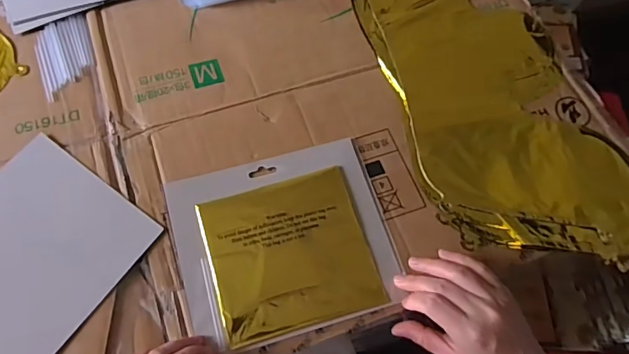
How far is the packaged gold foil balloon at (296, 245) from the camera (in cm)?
44.5
